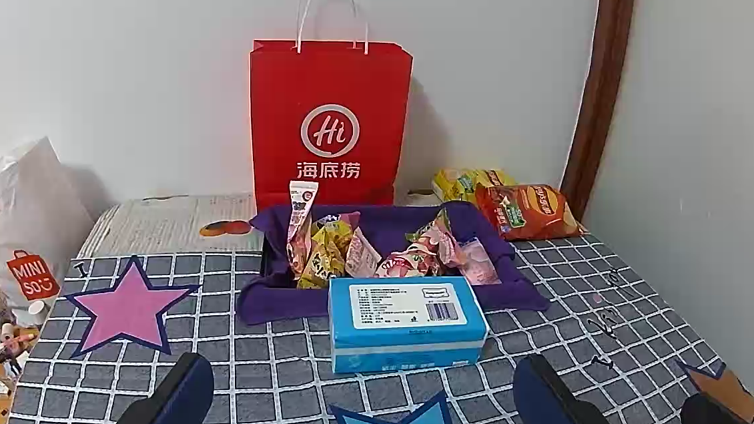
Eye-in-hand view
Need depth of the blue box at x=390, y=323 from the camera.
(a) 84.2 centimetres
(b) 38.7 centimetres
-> b
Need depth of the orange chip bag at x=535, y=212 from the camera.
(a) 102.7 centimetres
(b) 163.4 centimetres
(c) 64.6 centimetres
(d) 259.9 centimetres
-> c
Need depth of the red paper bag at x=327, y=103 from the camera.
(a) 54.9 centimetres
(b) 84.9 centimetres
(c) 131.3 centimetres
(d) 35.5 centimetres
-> a
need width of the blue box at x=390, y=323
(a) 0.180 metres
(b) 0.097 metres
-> b
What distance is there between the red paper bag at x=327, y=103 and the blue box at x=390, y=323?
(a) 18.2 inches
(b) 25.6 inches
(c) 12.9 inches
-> c
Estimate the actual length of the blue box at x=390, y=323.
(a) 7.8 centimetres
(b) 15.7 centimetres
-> b
